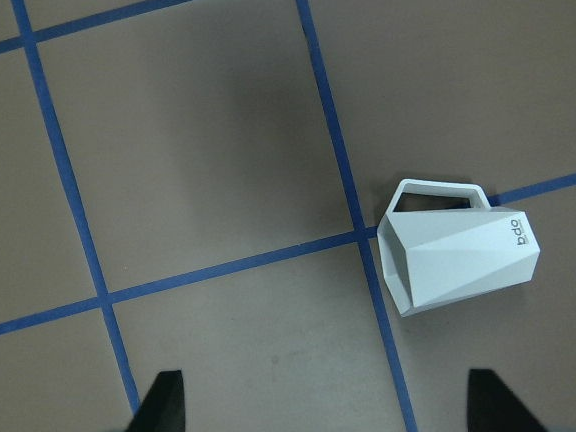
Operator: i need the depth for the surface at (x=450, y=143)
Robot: 16.1 in.
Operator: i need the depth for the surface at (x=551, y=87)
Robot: 16.0 in.
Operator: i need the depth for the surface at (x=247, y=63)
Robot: 15.9 in.
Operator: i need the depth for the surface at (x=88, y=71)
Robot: 15.9 in.
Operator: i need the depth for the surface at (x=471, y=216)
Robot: 14.4 in.
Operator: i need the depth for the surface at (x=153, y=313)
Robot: 16.6 in.
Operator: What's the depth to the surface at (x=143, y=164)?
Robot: 16.2 in.
